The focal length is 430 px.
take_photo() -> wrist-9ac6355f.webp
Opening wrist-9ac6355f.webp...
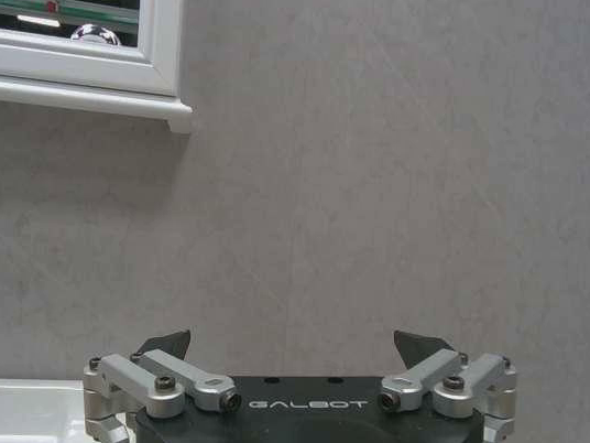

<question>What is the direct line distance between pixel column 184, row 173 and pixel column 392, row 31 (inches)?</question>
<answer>15.1</answer>
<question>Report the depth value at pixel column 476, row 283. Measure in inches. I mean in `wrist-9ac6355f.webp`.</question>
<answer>28.3</answer>
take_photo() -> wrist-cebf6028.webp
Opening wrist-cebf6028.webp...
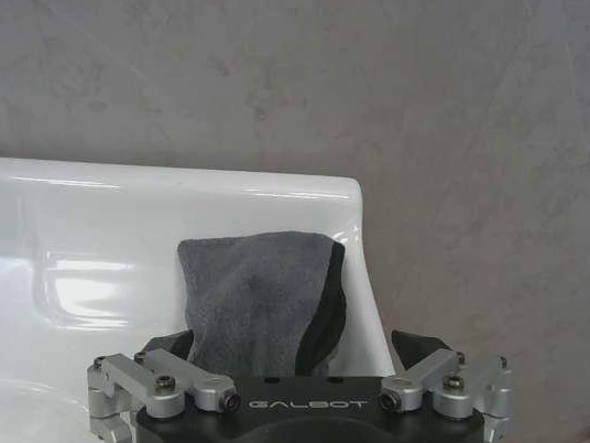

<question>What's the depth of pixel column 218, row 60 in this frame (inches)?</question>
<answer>10.0</answer>
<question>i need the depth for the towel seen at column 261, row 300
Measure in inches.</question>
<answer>8.5</answer>
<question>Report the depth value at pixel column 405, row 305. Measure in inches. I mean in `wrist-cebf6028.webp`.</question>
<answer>17.5</answer>
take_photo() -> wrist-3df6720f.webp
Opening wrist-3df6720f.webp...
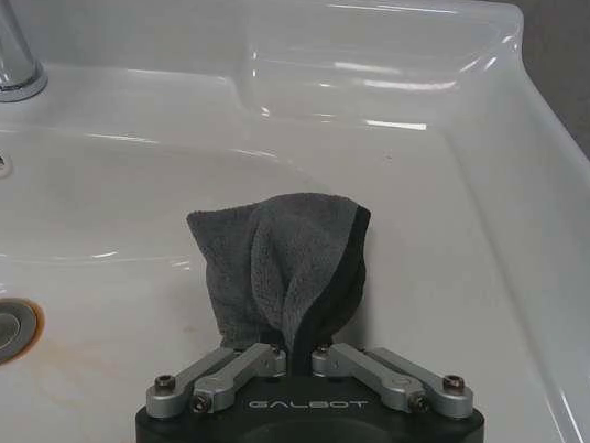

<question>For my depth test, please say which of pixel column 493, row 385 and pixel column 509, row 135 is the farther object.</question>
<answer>pixel column 509, row 135</answer>
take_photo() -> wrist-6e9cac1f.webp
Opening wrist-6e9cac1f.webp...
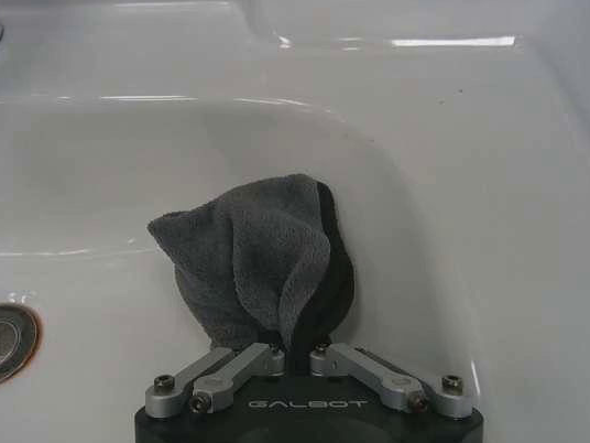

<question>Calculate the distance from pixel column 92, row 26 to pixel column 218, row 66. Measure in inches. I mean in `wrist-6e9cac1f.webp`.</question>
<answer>3.4</answer>
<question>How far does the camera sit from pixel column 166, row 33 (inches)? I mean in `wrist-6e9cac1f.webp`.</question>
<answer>10.0</answer>
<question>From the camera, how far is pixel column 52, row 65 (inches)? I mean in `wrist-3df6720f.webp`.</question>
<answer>13.8</answer>
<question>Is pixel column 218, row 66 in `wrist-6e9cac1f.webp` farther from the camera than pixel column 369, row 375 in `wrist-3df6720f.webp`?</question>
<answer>Yes.</answer>
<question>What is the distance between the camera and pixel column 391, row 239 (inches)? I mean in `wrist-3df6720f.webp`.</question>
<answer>10.3</answer>
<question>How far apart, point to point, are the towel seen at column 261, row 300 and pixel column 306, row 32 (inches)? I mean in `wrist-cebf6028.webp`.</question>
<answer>6.1</answer>
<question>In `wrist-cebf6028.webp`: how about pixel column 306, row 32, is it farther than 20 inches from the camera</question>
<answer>No.</answer>
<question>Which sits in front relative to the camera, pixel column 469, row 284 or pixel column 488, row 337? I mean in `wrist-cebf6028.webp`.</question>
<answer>pixel column 469, row 284</answer>
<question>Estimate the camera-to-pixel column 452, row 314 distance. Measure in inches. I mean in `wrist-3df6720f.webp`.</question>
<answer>8.9</answer>
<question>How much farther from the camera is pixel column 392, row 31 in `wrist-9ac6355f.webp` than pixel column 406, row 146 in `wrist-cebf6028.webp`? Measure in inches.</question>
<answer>14.1</answer>
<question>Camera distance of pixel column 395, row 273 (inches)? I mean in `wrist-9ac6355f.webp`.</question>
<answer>27.1</answer>
